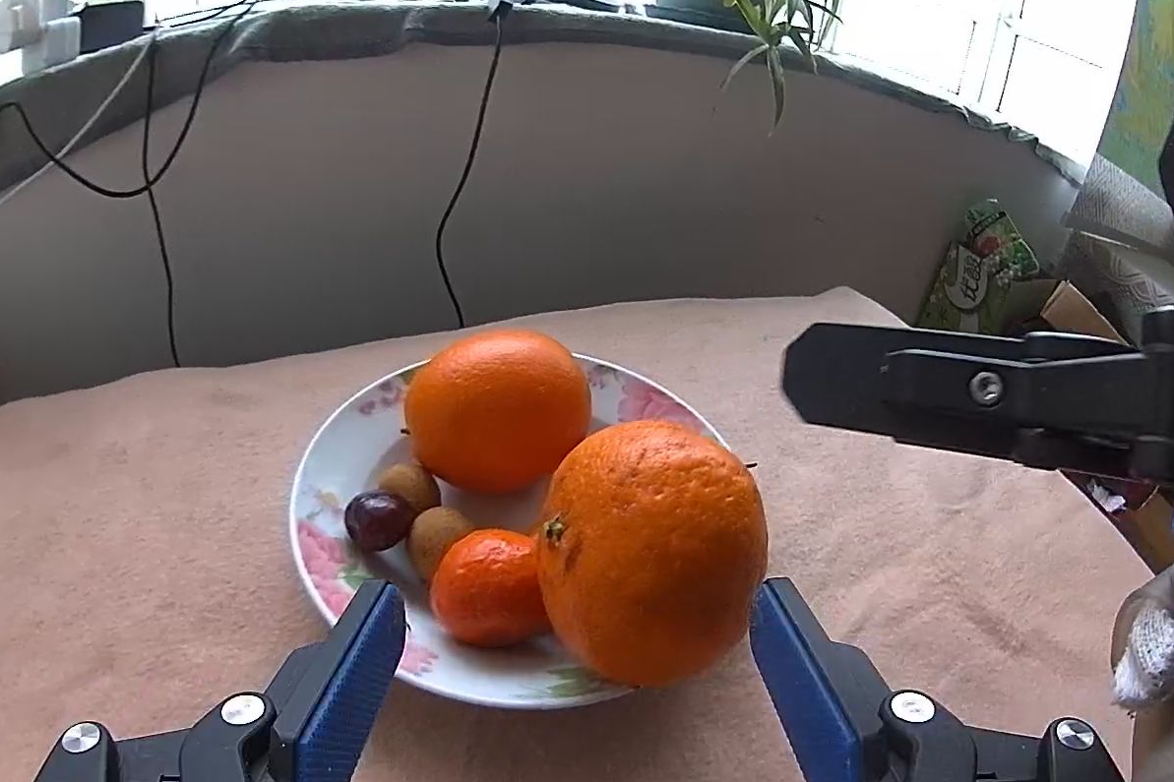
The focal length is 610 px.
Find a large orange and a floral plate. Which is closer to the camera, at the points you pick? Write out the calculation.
Large orange: pixel (651, 546), depth ~ 13.7 cm
Floral plate: pixel (362, 435), depth ~ 24.7 cm
Comparison: 13.7 < 24.7
Closer: large orange
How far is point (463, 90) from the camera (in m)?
0.390
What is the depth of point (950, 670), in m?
0.204
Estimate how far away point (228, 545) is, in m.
0.221
